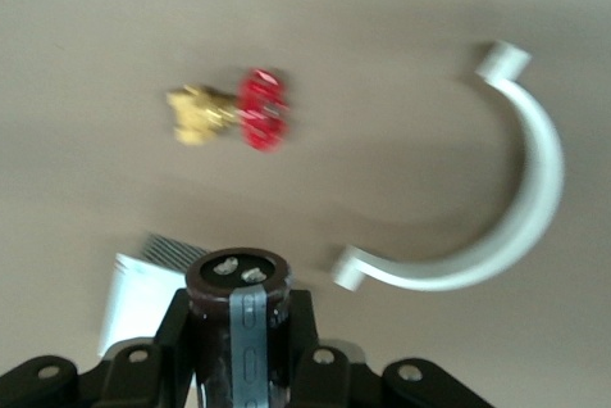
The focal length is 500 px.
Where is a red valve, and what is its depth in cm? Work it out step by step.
Position in the image: (261, 105)
Edges: (263, 71), (263, 150)
Size in the image = 150 − 71 = 79 px
Physical size ≈ 5.0 cm
Distance = focal length × physical size / size in the image = 500 × 5.0 / 79 = 31.6 cm
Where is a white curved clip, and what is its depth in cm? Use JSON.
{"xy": [532, 211], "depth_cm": 33.2}
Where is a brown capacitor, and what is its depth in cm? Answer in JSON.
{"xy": [241, 390], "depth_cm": 13.4}
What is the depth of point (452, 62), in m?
0.325
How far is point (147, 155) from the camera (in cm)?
36.3
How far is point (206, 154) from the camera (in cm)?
35.9
